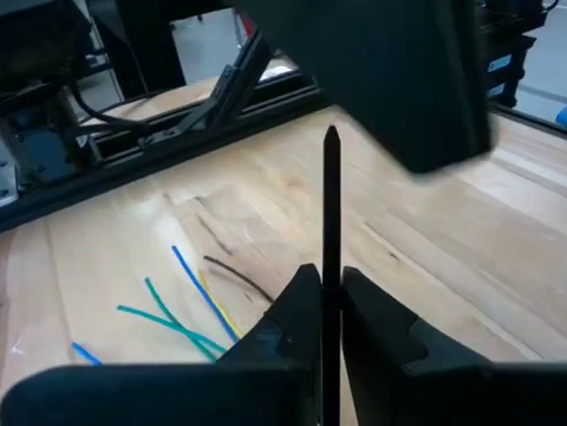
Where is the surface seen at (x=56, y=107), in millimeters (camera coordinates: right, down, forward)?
(-169, -79, 288)

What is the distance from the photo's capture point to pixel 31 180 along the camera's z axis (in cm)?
30.4

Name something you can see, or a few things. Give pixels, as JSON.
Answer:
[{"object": "thin black zip tie", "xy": [330, 201]}]

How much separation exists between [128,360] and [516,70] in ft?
1.92

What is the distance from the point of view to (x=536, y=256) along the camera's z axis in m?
0.22

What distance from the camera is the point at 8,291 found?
25.0 cm

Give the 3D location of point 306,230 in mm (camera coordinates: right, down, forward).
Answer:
(16, 12, 262)

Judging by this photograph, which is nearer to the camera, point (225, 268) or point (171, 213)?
point (225, 268)

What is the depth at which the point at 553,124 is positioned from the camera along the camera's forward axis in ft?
1.08

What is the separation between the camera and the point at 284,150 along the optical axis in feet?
1.14

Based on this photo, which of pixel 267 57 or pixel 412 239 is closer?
pixel 412 239

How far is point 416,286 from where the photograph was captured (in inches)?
8.38

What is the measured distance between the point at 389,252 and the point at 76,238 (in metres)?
0.22

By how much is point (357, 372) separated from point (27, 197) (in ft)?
1.01

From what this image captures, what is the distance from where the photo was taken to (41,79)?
271 mm

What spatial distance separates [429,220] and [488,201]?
47 millimetres

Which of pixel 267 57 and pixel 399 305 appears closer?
pixel 399 305

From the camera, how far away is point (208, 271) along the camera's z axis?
0.795 feet
